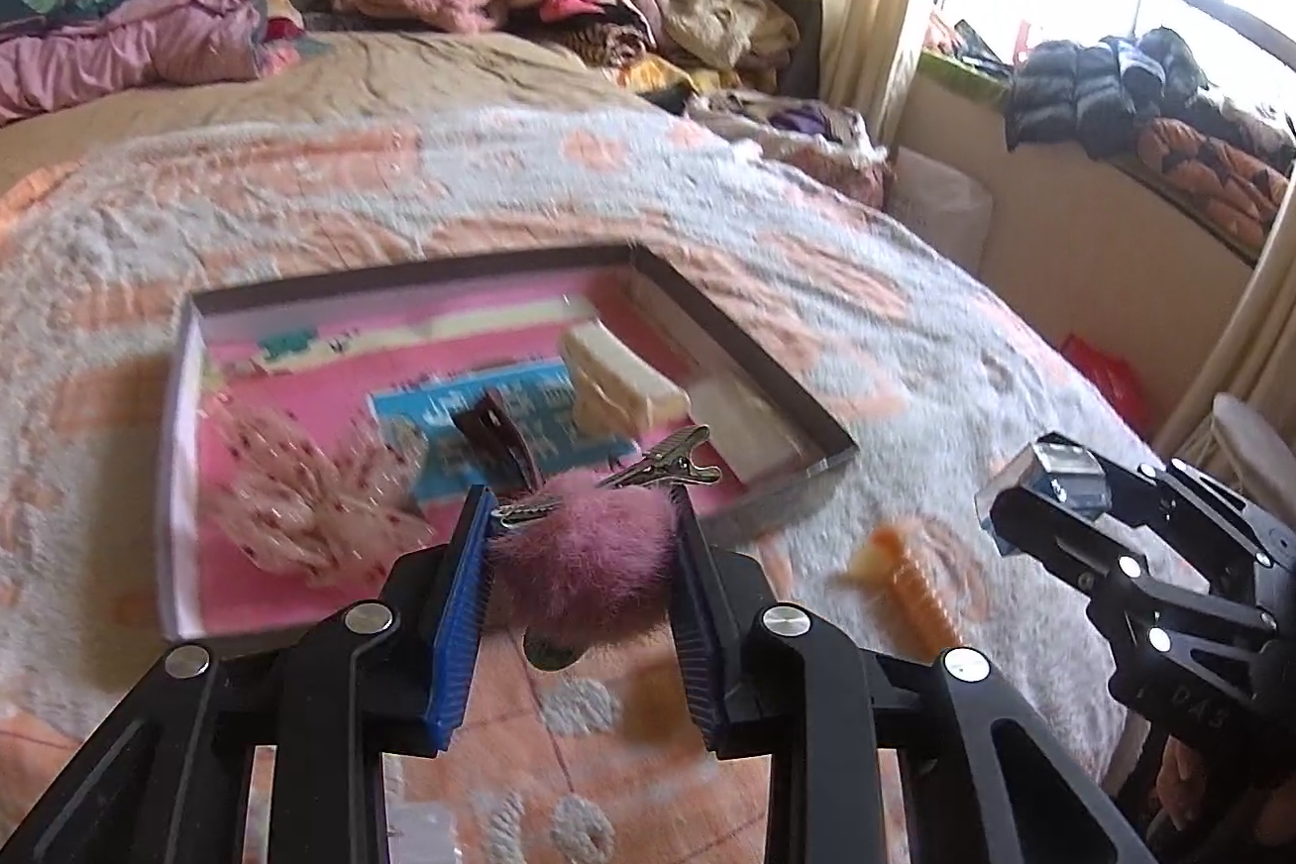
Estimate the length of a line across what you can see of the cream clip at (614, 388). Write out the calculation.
Physical span ~ 4.9 cm
Edge pixels: (580, 430), (640, 358)
Span in the image = sqrt((640 - 580)**2 + (430 - 358)**2) = 94 px
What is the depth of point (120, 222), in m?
0.434
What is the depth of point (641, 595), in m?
0.099
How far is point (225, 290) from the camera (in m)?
0.314
